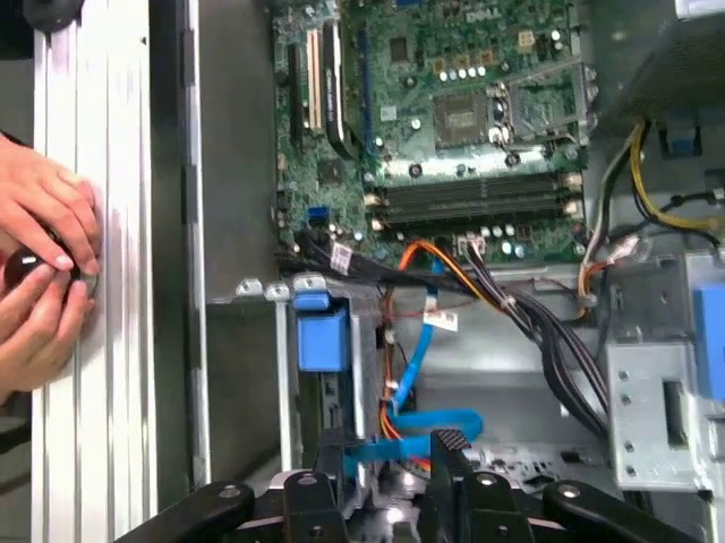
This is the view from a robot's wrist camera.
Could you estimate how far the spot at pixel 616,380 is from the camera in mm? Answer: 194 mm
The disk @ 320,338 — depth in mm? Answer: 231 mm
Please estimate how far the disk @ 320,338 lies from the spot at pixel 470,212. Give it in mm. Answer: 172 mm
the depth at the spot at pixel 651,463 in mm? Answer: 189 mm
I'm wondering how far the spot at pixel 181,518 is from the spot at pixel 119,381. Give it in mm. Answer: 405 mm
